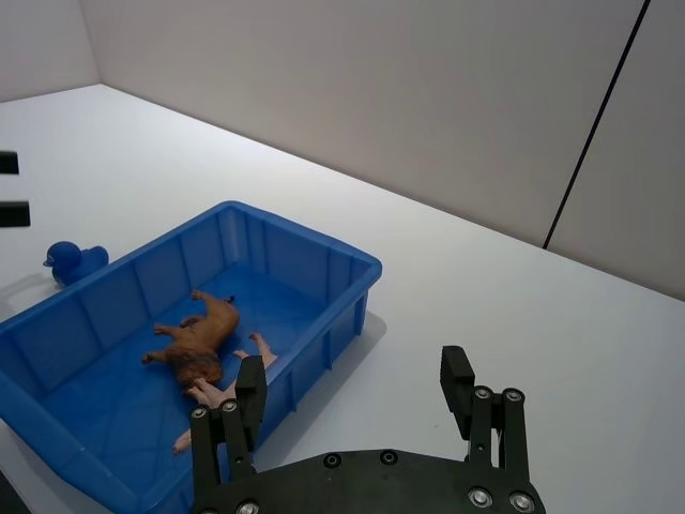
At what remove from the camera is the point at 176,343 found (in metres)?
0.33

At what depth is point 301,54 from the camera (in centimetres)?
59.1

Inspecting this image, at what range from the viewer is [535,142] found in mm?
459

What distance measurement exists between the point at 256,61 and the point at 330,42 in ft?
0.48

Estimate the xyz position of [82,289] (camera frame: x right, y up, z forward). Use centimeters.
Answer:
(-19.0, -2.4, 30.9)

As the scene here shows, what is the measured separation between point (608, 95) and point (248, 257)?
0.39 m

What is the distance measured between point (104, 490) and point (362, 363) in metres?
0.20

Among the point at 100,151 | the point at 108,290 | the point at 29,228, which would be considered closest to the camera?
the point at 108,290

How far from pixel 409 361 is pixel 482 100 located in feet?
1.01

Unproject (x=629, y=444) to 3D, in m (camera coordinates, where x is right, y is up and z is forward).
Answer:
(0.210, -0.136, 0.302)

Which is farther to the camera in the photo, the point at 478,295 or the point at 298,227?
the point at 478,295

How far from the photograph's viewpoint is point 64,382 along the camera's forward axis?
31.9 cm

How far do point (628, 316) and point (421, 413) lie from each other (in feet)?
0.82

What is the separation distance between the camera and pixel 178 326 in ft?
1.23

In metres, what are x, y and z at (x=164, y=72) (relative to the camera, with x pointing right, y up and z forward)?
(-0.334, 0.352, 0.795)

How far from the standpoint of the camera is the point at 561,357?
1.203ft

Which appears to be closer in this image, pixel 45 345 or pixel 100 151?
pixel 45 345

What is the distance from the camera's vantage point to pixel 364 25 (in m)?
0.52

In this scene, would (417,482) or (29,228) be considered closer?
(417,482)

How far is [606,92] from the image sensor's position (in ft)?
1.31

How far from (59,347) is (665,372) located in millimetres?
488

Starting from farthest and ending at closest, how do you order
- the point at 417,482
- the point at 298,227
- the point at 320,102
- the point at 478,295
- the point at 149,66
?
the point at 149,66 → the point at 320,102 → the point at 478,295 → the point at 298,227 → the point at 417,482

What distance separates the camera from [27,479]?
0.27 m
